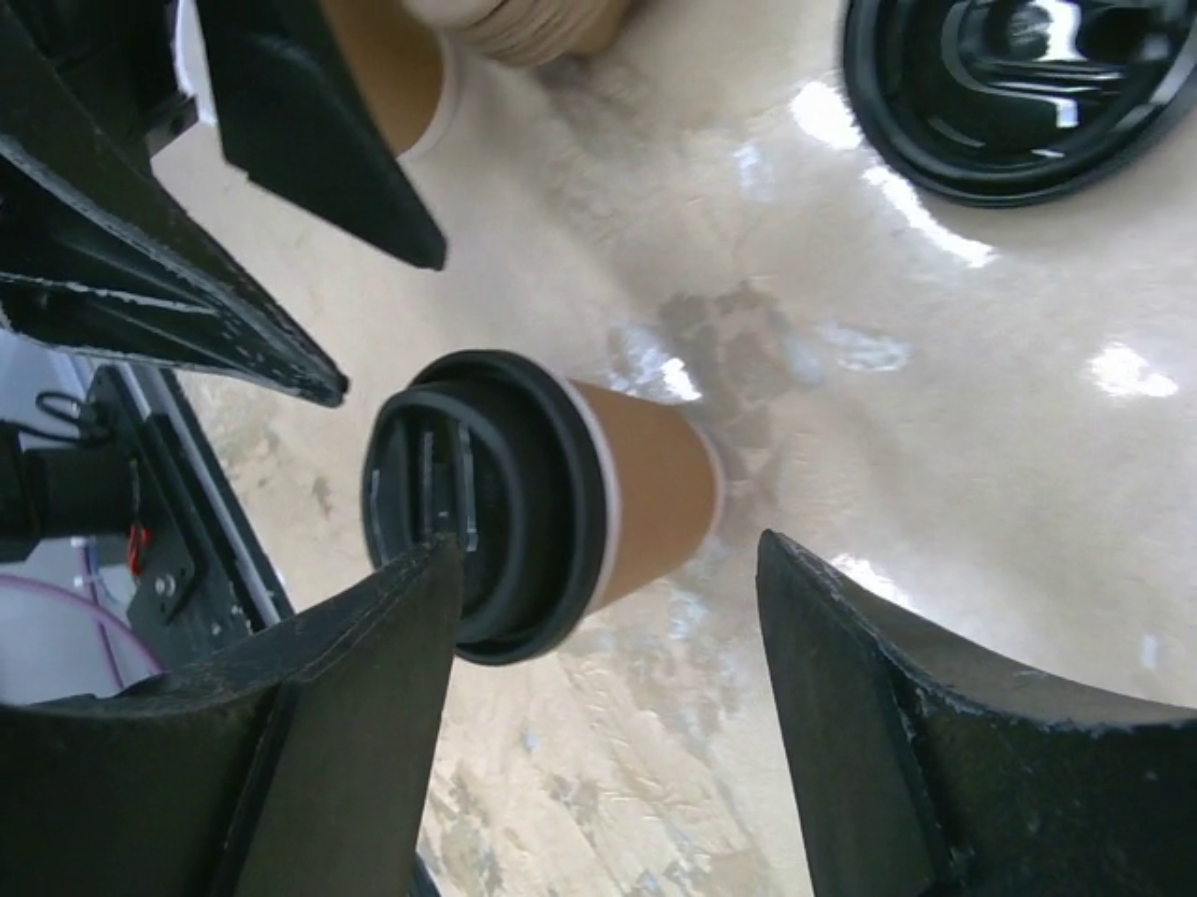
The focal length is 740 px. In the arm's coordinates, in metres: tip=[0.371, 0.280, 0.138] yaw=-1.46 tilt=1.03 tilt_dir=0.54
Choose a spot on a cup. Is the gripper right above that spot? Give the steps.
Cup: pixel (575, 490)
Going straight down, the gripper lands at: (813, 518)
Offset right in the picture ≈ -0.026 m
Offset up in the picture ≈ 0.011 m
Picture right, in the arm's axes = (cos(yaw), sin(yaw)) = (cos(-1.46), sin(-1.46)) = (0.111, -0.994)
Picture up, in the arm's axes = (-sin(yaw), cos(yaw)) = (0.994, 0.111)
Move = offset right · picture right + offset up · picture up = -0.026 · (0.111, -0.994) + 0.011 · (0.994, 0.111) = (0.008, 0.027) m
New position = tip + move = (0.371, 0.280) + (0.008, 0.027) = (0.379, 0.307) m
Length of the move = √(0.008² + 0.027²) = 0.028 m
Lined up (within 0.02 m)? 0.028 ≥ 0.02, so no
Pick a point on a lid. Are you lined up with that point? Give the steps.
Lid: pixel (999, 101)
Going straight down, the gripper lands at: (813, 518)
Offset right in the picture ≈ 0.061 m
Offset up in the picture ≈ 0.116 m
Picture right, in the arm's axes = (cos(yaw), sin(yaw)) = (cos(-1.46), sin(-1.46)) = (0.111, -0.994)
Picture up, in the arm's axes = (-sin(yaw), cos(yaw)) = (0.994, 0.111)
Move = offset right · picture right + offset up · picture up = 0.061 · (0.111, -0.994) + 0.116 · (0.994, 0.111) = (0.122, -0.048) m
New position = tip + move = (0.371, 0.280) + (0.122, -0.048) = (0.493, 0.232) m
Length of the move = √(0.122² + (-0.048)²) = 0.131 m
Lined up (within 0.02 m)? 0.131 ≥ 0.02, so no
